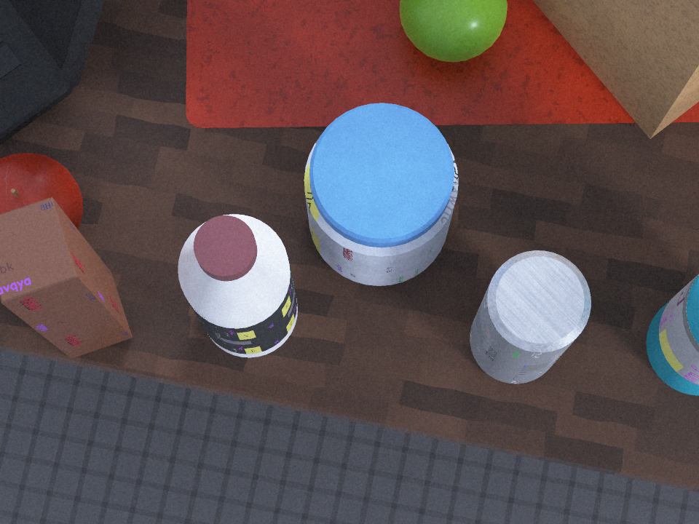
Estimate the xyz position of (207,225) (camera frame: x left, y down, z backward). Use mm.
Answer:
(68, -17, -754)

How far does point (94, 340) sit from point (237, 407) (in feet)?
2.112

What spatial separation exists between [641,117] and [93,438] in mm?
770

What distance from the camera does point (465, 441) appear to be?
3.018 ft

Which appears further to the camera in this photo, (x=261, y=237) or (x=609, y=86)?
(x=609, y=86)

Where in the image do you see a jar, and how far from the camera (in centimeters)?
(380,193), 82.8 centimeters

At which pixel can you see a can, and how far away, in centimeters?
[529, 316], 79.1 centimeters

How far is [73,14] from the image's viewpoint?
2.917 feet

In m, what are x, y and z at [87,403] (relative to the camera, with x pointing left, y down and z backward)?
(0.256, 0.139, -1.531)

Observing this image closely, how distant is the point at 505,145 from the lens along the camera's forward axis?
0.948m

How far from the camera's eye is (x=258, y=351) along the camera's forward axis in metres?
0.905

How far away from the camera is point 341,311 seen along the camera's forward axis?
3.045 feet

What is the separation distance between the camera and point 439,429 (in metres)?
0.914

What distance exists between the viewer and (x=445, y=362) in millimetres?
922

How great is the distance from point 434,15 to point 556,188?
0.424 ft

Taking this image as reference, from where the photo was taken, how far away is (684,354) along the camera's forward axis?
84.0 cm

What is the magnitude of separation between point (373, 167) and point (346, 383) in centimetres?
15.1

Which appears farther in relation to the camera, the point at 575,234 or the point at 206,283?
the point at 575,234

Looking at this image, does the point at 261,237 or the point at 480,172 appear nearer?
the point at 261,237
